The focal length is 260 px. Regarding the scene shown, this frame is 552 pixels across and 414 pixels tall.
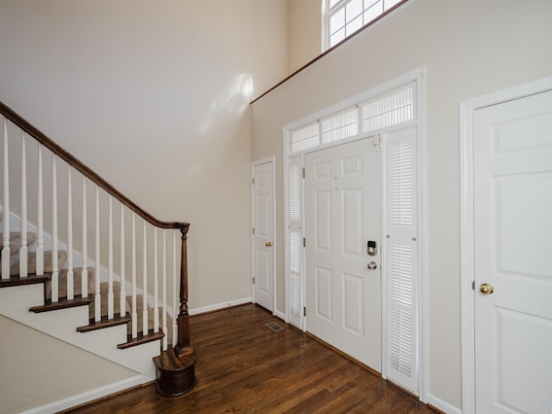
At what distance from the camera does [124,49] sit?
10.2 feet

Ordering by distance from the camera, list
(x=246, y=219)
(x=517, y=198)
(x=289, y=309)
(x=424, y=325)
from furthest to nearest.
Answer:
(x=246, y=219), (x=289, y=309), (x=424, y=325), (x=517, y=198)

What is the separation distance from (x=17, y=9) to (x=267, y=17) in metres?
3.20

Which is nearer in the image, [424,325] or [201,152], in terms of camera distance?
[424,325]

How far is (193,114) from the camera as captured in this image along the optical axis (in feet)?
11.7

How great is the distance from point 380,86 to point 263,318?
301 centimetres

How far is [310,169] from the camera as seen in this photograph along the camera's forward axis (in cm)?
300

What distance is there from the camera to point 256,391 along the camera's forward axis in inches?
82.1

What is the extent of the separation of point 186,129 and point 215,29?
61.5 inches

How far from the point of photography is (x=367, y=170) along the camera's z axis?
2393 mm

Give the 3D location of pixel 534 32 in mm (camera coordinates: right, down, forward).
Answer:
(1461, -987, 1528)

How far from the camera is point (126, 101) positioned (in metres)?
3.12

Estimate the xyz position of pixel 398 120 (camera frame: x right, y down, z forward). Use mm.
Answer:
(1008, -710, 2180)

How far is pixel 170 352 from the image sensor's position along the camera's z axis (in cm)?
227

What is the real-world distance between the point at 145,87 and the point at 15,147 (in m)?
1.53

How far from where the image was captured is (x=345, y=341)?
8.57ft

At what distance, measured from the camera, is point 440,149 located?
76.0 inches

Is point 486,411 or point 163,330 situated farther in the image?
point 163,330

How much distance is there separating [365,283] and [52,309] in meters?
2.52

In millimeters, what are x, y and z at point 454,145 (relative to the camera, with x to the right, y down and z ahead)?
(1236, -430, 1856)

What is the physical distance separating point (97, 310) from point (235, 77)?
3471 millimetres

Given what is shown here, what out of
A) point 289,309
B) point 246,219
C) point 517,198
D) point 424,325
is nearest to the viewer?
point 517,198

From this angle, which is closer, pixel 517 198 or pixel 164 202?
pixel 517 198
